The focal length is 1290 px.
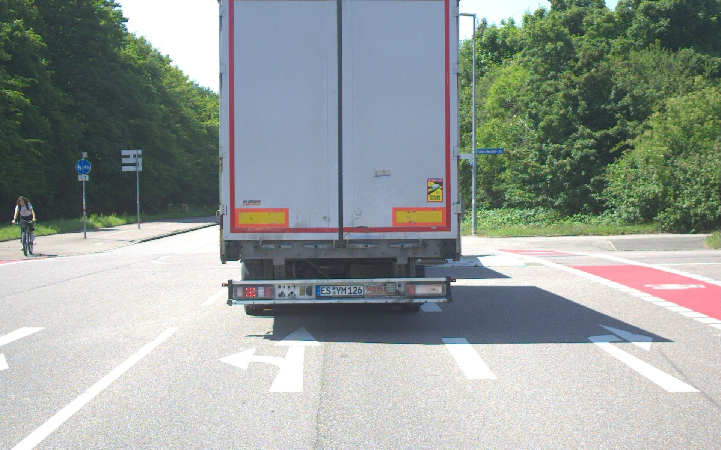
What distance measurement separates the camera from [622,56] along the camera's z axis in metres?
54.3

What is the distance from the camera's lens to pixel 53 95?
78.2 m

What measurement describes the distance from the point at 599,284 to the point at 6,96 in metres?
51.4

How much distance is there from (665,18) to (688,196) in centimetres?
1713

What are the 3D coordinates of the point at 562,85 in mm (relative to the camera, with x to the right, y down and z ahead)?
(8078, -5306, 50829)

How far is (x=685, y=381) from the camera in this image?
10.5m

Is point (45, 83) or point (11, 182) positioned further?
point (45, 83)

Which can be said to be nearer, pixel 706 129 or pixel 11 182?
pixel 706 129

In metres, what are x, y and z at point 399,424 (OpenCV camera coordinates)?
(0.28, 1.36, 8.62)

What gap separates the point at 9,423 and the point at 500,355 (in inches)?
212

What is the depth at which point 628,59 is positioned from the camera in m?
50.0

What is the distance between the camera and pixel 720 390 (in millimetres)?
10119

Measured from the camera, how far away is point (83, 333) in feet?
46.4

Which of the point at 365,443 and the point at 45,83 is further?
the point at 45,83

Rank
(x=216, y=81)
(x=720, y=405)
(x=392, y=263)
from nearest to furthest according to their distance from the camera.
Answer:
(x=720, y=405)
(x=216, y=81)
(x=392, y=263)

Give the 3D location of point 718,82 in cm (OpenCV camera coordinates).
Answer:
(1317, -503, 4701)

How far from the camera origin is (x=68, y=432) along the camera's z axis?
8.23 meters

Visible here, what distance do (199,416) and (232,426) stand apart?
0.37m

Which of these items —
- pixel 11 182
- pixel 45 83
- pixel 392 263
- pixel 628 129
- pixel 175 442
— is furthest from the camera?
pixel 45 83

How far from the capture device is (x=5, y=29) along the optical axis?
207 ft

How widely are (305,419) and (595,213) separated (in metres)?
43.6

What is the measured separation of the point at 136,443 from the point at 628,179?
39.1 meters

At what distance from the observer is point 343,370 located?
1121 centimetres
